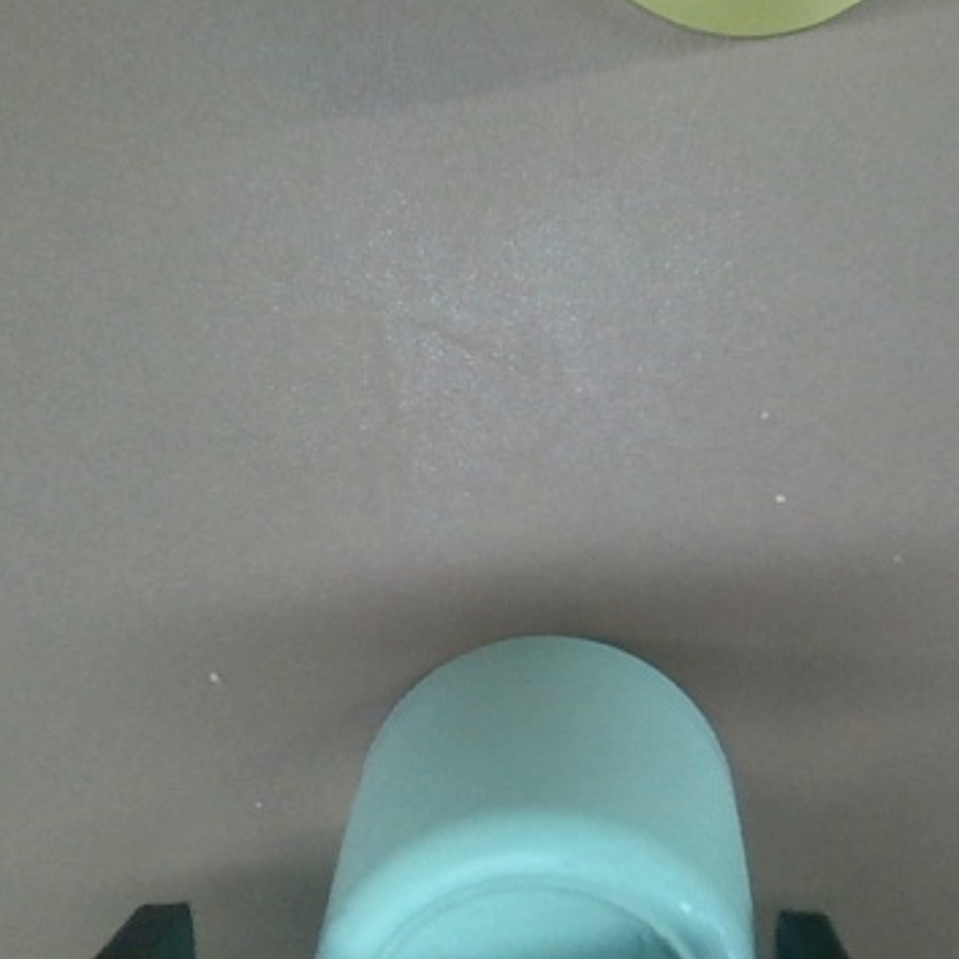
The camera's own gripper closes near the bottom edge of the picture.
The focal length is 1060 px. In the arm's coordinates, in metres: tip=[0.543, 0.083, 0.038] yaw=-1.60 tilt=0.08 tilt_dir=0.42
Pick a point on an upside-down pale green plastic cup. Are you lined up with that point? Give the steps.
Upside-down pale green plastic cup: pixel (533, 954)
Spot straight below the gripper: (494, 943)
Gap right in the picture ~ 0.009 m
Gap up in the picture ~ 0.015 m
Picture right, in the arm's axes = (cos(yaw), sin(yaw)) = (cos(-1.60), sin(-1.60)) = (-0.029, -1.000)
Picture up, in the arm's axes = (-sin(yaw), cos(yaw)) = (1.000, -0.029)
Move = gap right * picture right + gap up * picture up = 0.009 * (-0.029, -1.000) + 0.015 * (1.000, -0.029) = (0.015, -0.009) m
Goal = tip + move = (0.543, 0.083) + (0.015, -0.009) = (0.558, 0.074) m
Distance to move = sqrt(0.015**2 + (-0.009)**2) = 0.017 m
Lined up (within 0.02 m)? 0.017 < 0.02, so yes
